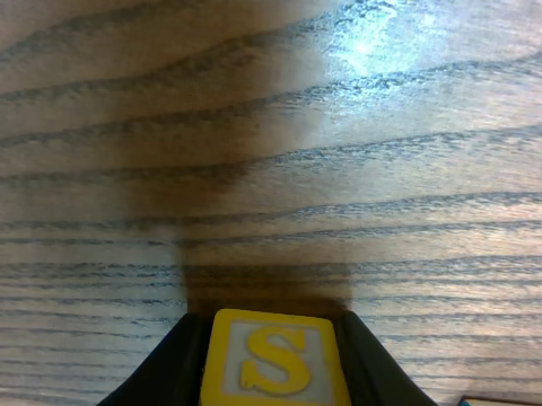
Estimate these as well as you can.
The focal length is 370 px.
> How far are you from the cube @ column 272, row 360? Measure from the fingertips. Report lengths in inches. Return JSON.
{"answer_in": 0.8}
